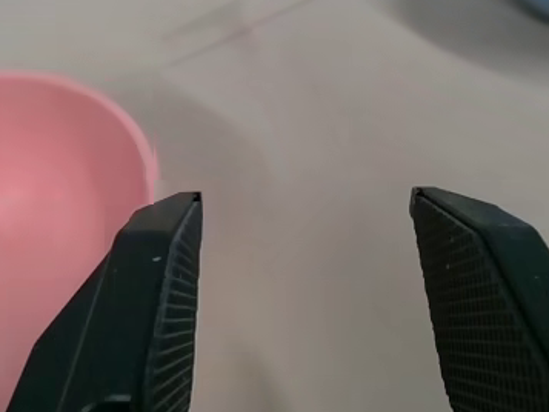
- Pixel 440,289 and pixel 254,96: how much farther off is the second one? Answer in millimeters. Digits only.
= 172
- Depth estimate for pixel 257,74, please. Answer in millimeters. Digits only.
= 273
- How far does the camera sit from pixel 425,39? Answer in millimeters. Digits only.
= 274
